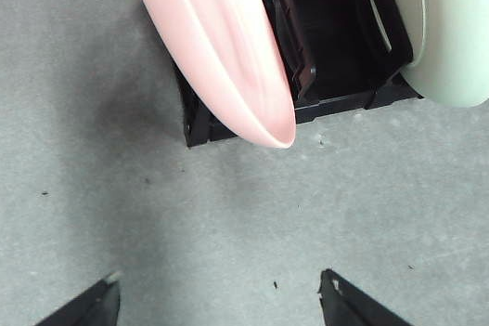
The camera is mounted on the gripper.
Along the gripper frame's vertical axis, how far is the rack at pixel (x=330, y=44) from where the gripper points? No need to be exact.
6 cm up
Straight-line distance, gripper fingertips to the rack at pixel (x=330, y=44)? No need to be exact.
30 cm
